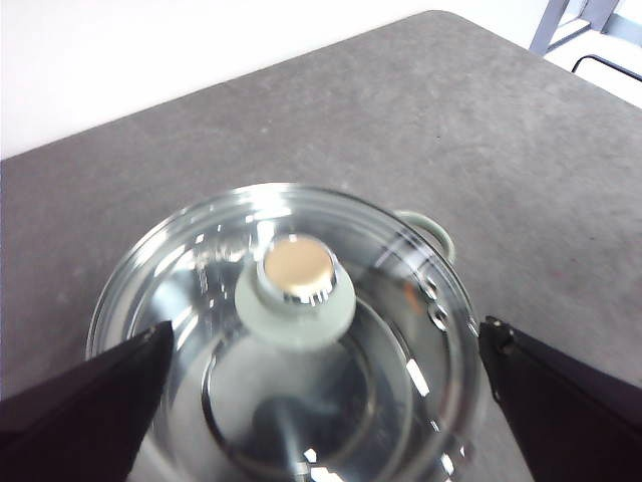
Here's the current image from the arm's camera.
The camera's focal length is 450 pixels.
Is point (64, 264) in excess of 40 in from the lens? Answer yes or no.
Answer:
no
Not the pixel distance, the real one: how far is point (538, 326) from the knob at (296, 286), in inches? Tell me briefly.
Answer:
Around 13.3 in.
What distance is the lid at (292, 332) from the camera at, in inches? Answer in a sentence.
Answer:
That's 10.0 in.
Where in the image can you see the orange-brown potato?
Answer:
I can't find the orange-brown potato in this picture.
